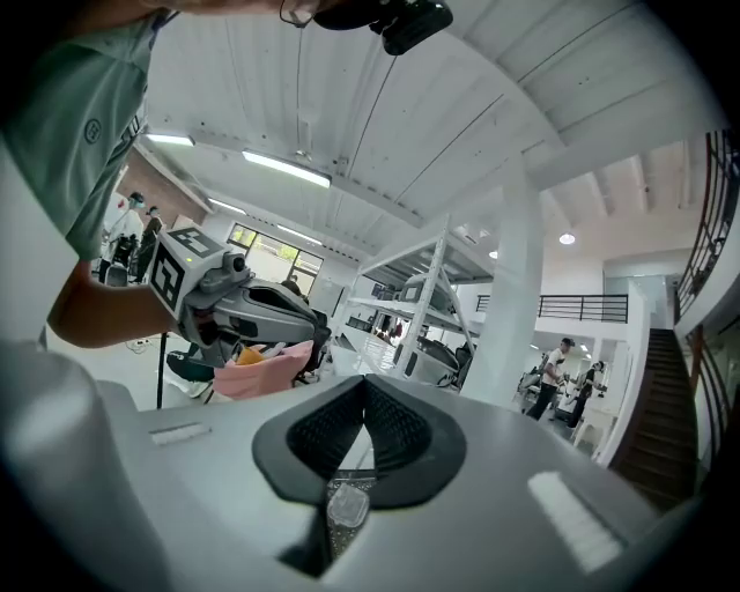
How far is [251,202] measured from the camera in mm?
3451

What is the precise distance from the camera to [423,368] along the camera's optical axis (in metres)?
0.943

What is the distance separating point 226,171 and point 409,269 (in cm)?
400.4

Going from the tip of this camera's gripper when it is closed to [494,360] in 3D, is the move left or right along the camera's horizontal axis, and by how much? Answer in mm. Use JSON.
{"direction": "right", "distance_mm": 702}

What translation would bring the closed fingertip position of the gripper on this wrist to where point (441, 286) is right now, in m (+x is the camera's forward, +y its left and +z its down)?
(0.953, -0.474, -0.096)

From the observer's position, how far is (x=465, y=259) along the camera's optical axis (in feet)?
3.558

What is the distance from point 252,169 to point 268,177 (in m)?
0.331

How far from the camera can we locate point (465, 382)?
0.913 m

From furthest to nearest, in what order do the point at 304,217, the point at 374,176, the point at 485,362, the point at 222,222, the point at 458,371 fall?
the point at 222,222
the point at 304,217
the point at 374,176
the point at 458,371
the point at 485,362

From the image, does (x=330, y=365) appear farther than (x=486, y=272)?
Yes

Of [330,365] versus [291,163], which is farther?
[330,365]

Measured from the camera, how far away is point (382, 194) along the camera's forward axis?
2.298m

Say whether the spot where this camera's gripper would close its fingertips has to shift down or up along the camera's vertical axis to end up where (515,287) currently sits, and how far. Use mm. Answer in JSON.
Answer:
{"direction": "up", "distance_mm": 85}

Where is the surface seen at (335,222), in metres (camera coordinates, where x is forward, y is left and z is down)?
(3.714, 0.698, -1.566)

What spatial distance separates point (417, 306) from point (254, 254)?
20.626ft

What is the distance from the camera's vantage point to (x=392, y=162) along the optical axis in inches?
65.63

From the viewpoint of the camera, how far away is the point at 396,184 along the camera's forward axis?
78.72 inches

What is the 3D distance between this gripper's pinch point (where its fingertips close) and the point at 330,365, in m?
3.289

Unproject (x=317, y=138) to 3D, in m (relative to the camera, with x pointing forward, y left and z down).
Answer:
(1.566, 0.564, -1.755)

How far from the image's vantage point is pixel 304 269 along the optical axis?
5666mm

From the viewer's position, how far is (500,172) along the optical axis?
1175mm

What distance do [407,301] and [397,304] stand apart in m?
0.092

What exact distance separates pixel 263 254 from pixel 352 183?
4694mm

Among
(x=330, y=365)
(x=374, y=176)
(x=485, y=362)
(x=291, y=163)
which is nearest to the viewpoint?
(x=485, y=362)

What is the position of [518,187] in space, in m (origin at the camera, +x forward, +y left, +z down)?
(0.922, -1.097, -0.763)

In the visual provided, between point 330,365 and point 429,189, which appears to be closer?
point 429,189

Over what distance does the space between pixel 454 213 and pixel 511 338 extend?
5.111 ft
